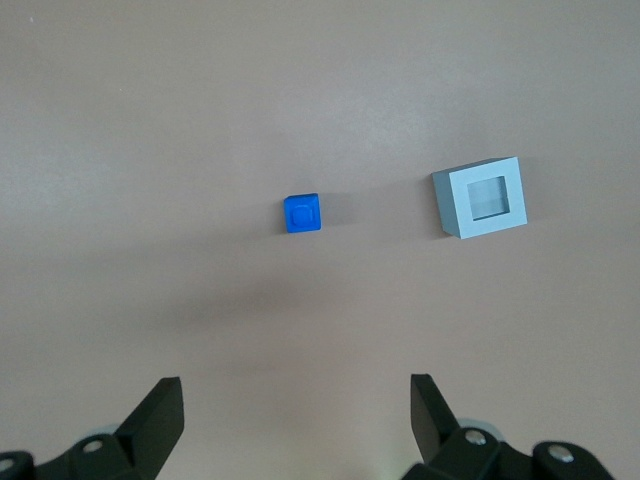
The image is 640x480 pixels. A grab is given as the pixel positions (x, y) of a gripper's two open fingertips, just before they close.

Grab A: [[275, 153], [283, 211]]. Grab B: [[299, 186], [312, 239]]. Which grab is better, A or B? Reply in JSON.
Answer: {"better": "B", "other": "finger_hits_object"}

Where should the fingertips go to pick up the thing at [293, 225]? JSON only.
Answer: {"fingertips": [[279, 215], [327, 210]]}

